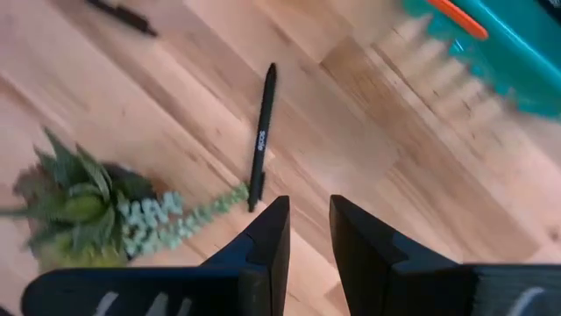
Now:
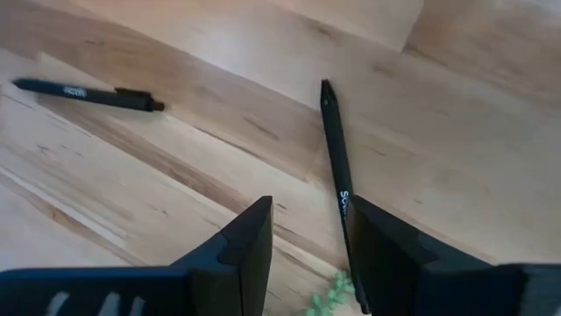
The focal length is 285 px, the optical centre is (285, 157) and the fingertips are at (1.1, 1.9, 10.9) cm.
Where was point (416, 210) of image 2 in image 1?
[299, 157]
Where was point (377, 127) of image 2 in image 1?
[292, 102]
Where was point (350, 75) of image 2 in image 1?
[286, 66]
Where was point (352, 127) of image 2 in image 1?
[279, 97]
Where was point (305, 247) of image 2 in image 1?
[225, 163]
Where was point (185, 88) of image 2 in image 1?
[178, 29]
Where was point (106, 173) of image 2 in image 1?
[80, 68]
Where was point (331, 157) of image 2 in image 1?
[261, 111]
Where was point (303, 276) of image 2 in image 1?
[216, 183]
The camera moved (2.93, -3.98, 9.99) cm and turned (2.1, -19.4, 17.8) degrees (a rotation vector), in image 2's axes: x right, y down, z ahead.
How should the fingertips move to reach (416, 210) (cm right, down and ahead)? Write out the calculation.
In image 1: (299, 157)
Lens distortion: small
Corrected for the turn = (299, 157) rotated by (-2.1, 19.4, -17.8) degrees = (401, 147)
Disparity in y = 147 - 210 = -63 px
Pixels from centre = 147 - 157 = -10 px
Depth = (focal length · move down - pixels from centre · move ahead) / disparity = (285 · (-3.98) - (-10) · 9.99) / (-63) = (-1134.3 - (-99.9)) / (-63) = -1034.4 / (-63) = 16.4 cm
Right of the camera = (x - centre x) · depth / focal length = (416 - 285) · 16.4 / 285 = 7.5 cm
Down from the camera = (y - centre y) · depth / focal length = (210 - 157) · 16.4 / 285 = 3.0 cm
Offset = (right, down, depth) - fingertips = (7.5, 3.0, 16.4) - (1.1, 1.9, 10.9) = (6.4, 1.1, 5.5) cm
Between the fingers? no
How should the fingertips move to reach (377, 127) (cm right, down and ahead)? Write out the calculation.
In image 1: (292, 102)
Lens distortion: small
Corrected for the turn = (292, 102) rotated by (-2.1, 19.4, -17.8) degrees = (374, 95)
Disparity in y = 95 - 127 = -32 px
Pixels from centre = 95 - 157 = -62 px
Depth = (focal length · move down - pixels from centre · move ahead) / disparity = (285 · (-3.98) - (-62) · 9.99) / (-32) = (-1134.3 - (-619.38)) / (-32) = -514.92 / (-32) = 16.1 cm
Right of the camera = (x - centre x) · depth / focal length = (377 - 285) · 16.1 / 285 = 5.2 cm
Down from the camera = (y - centre y) · depth / focal length = (127 - 157) · 16.1 / 285 = -1.7 cm
Offset = (right, down, depth) - fingertips = (5.2, -1.7, 16.1) - (1.1, 1.9, 10.9) = (4.1, -3.6, 5.2) cm
Between the fingers? no
